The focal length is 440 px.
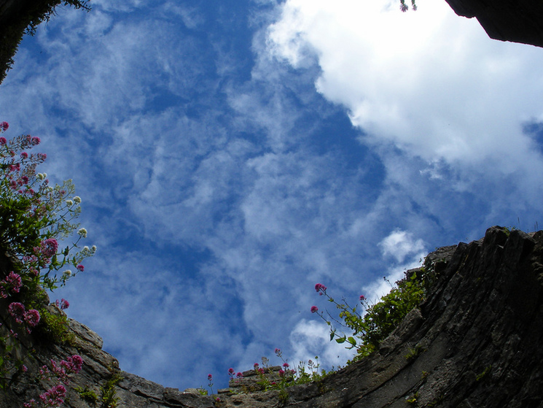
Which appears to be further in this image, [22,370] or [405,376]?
[405,376]

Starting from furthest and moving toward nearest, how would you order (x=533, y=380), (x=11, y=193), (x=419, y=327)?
(x=419, y=327), (x=11, y=193), (x=533, y=380)

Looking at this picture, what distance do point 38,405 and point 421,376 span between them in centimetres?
364

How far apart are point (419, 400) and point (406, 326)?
911 mm

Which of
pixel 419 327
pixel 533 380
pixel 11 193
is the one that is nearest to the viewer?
pixel 533 380

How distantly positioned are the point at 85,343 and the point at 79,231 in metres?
1.52

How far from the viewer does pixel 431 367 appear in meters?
4.45

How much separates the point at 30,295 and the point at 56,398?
1031 mm

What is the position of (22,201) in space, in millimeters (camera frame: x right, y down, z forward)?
(-2433, -27, 4136)

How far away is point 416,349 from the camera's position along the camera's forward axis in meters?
4.73

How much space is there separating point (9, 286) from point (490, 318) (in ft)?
14.4

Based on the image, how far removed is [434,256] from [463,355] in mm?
1804

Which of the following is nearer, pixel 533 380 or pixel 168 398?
pixel 533 380

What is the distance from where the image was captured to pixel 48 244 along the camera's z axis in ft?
13.5

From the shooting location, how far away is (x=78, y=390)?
442 cm

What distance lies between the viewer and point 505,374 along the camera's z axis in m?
3.70

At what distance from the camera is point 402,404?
4397 millimetres

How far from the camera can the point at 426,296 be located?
526cm

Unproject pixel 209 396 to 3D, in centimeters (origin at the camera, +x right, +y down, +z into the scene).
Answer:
(-76, 235, 530)

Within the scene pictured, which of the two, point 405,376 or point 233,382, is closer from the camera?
point 405,376

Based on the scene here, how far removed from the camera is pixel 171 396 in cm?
510

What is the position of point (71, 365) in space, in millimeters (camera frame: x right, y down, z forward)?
(-1981, 1598, 4217)

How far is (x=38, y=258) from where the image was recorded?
164 inches
